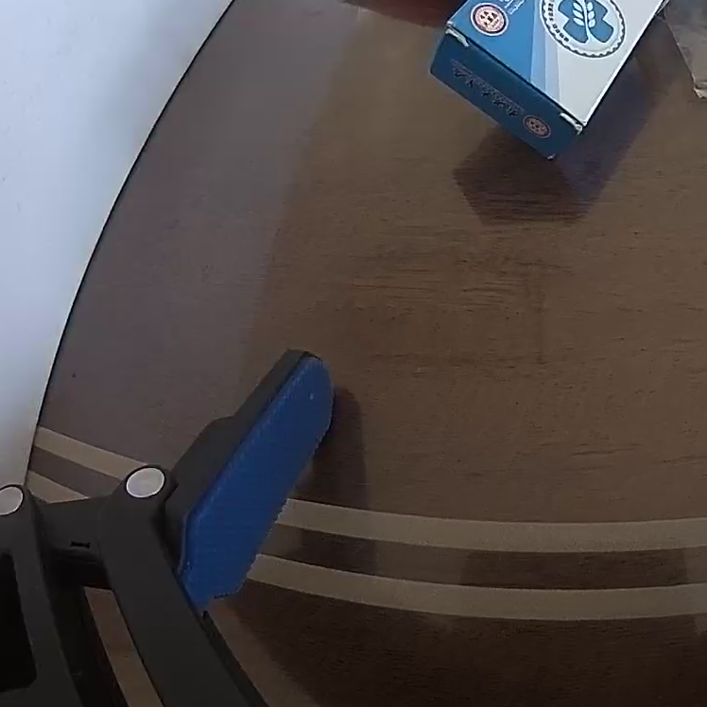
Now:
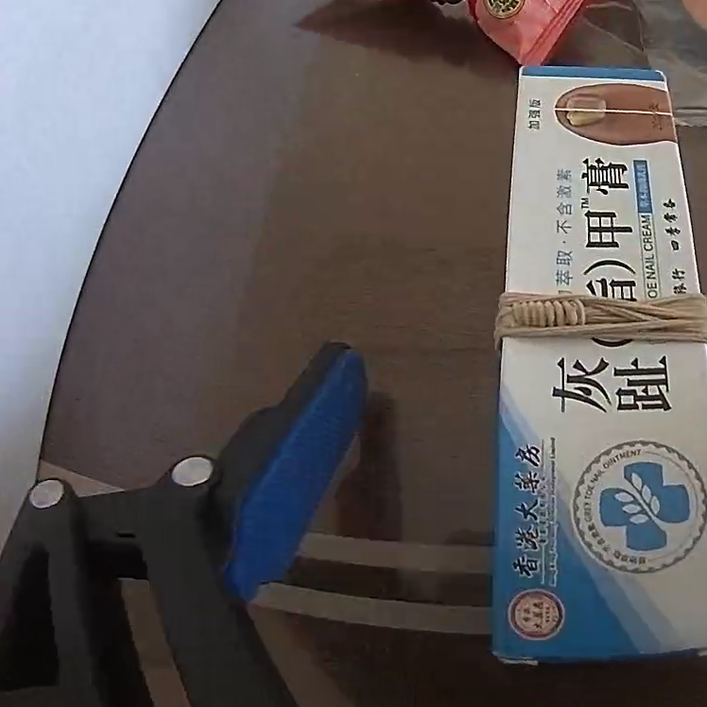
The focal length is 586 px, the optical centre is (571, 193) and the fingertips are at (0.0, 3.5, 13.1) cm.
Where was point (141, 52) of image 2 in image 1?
[160, 30]
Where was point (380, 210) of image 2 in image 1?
[398, 181]
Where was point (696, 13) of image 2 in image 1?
out of view
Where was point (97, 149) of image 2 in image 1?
[111, 118]
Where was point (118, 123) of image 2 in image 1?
[135, 96]
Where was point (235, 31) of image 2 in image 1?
[258, 14]
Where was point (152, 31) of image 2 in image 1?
[173, 10]
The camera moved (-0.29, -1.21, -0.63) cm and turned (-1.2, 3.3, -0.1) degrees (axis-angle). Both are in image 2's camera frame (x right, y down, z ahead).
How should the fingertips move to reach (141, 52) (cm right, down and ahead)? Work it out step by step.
Match in image 1: (160, 30)
Lens distortion: too large to triangulate
Depth ≈ 16.3 cm
Right of the camera ≈ -15.3 cm
Down from the camera ≈ -5.0 cm
From the fingertips = (right, down, depth) - fingertips = (-15.3, -5.0, 16.3) - (0.0, 3.5, 13.1) = (-15.3, -8.5, 3.2) cm
If I closed now, would that point be between the fingertips? no
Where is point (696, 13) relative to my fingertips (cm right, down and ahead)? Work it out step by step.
Match in image 1: out of view, so can't triangulate
Depth ≈ 19.9 cm
Right of the camera ≈ 4.5 cm
Down from the camera ≈ -6.4 cm
From the fingertips = (right, down, depth) - fingertips = (4.5, -6.4, 19.9) - (0.0, 3.5, 13.1) = (4.5, -9.9, 6.8) cm
If I closed now, would that point be between the fingertips? no
